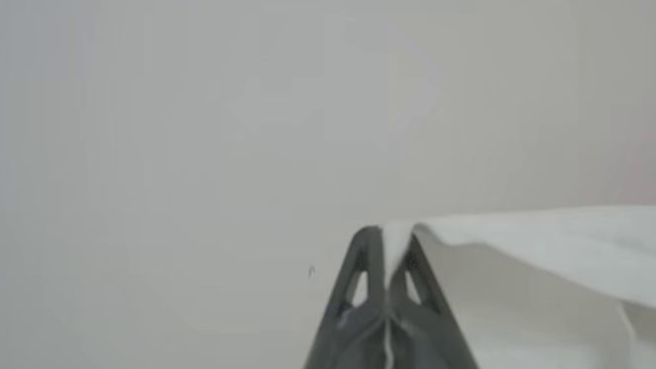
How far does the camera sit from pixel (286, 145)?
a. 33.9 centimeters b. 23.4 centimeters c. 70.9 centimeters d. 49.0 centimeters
a
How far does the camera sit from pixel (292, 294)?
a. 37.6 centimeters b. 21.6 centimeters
a
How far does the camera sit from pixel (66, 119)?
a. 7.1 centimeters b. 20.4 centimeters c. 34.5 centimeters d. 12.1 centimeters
c
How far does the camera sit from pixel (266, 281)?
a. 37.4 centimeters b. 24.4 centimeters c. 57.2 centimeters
a
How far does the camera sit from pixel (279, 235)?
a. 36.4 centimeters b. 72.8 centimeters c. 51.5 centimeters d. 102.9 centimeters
a
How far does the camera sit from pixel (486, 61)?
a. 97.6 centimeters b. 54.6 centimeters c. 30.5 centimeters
c
